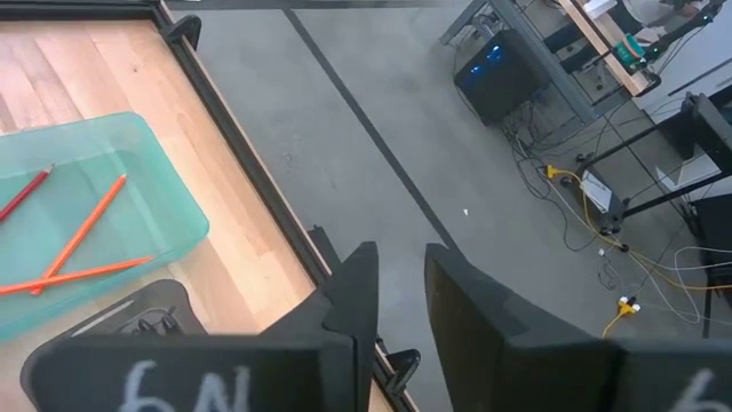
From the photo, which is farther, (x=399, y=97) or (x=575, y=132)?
(x=575, y=132)

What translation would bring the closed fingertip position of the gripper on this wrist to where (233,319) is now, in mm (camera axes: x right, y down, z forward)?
(-180, 129, 361)

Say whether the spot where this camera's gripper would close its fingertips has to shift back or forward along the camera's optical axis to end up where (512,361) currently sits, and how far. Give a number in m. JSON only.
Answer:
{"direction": "back", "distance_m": 0.055}

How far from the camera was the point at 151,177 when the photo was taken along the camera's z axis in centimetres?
49.5

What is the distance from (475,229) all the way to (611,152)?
1782 mm

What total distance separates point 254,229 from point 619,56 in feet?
9.190

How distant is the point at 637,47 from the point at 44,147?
3.195m

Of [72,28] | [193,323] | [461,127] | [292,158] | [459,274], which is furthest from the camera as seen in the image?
[461,127]

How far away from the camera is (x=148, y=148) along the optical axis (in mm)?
494

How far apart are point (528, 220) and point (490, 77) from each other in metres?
1.093

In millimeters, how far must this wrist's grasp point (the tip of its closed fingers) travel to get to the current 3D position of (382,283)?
1633

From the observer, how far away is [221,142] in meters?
0.575

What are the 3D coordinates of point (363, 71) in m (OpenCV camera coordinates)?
(-0.024, -0.845, 2.366)

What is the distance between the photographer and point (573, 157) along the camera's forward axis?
3.441 metres

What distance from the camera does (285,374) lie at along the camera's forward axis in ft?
0.113

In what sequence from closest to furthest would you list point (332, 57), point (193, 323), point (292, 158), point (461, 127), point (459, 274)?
point (459, 274) < point (193, 323) < point (292, 158) < point (332, 57) < point (461, 127)

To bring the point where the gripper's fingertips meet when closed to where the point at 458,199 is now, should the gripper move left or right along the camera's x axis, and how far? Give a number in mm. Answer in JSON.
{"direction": "right", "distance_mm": 547}

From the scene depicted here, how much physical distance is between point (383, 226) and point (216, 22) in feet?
4.427

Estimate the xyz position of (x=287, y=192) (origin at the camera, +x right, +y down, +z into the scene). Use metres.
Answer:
(-0.352, -0.049, 1.649)

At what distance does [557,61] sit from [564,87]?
19.4 centimetres

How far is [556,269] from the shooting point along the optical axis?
2.502 meters

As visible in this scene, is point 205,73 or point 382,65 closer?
point 205,73

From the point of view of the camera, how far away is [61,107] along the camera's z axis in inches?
18.74

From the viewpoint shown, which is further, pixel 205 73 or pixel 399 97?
pixel 399 97

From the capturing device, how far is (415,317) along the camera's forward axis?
67.50 inches

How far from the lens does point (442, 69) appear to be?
293.5cm

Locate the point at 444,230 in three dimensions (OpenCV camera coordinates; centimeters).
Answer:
(43.3, 14.9, 207.9)
